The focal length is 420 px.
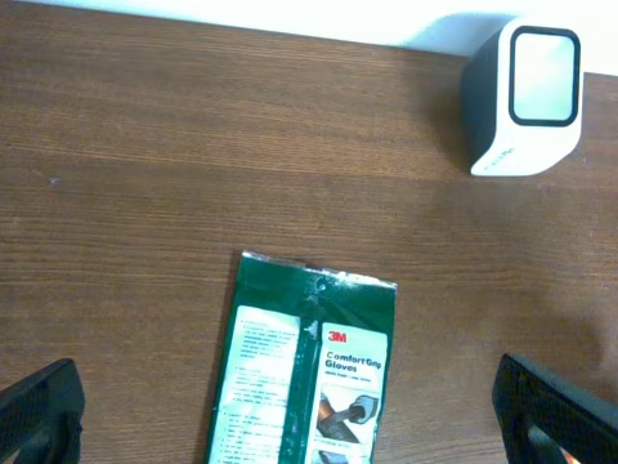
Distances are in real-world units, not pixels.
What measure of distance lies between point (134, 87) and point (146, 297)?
0.188 meters

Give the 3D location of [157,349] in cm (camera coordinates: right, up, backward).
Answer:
(-11.7, -9.1, -31.7)

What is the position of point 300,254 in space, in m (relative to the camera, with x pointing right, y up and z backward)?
(-0.008, -0.020, -0.364)

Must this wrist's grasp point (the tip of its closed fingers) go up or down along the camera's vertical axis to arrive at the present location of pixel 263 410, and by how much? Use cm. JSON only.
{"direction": "down", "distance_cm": 10.5}

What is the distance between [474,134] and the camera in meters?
0.410

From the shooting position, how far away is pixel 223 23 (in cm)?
40.5

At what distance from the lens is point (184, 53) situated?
38.6 cm

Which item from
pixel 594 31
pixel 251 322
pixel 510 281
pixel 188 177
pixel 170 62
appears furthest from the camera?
pixel 594 31

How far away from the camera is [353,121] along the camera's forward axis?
16.18 inches

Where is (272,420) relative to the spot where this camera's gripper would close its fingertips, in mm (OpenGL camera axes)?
(-24, -113, -227)

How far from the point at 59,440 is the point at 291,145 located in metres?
0.331

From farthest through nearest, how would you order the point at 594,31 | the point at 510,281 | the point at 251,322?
the point at 594,31, the point at 510,281, the point at 251,322

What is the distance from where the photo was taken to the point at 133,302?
0.321m

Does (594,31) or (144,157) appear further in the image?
(594,31)

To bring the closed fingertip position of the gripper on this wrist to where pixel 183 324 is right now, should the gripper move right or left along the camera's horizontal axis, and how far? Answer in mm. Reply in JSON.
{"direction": "left", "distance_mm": 94}

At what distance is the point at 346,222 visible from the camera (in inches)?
15.06

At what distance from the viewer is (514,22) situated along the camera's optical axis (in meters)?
0.368

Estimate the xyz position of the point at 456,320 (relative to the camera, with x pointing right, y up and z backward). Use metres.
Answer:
(0.133, -0.080, -0.383)

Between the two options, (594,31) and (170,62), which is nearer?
(170,62)

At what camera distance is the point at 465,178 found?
42.5 centimetres

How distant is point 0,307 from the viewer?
298 millimetres

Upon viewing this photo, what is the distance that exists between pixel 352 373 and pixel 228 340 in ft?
0.346

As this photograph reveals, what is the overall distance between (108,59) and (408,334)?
0.362 m

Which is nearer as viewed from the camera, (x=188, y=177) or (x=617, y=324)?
(x=188, y=177)

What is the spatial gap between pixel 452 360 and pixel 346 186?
0.595 ft

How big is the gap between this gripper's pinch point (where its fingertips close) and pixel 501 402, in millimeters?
48

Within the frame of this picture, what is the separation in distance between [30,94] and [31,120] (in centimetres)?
2.4
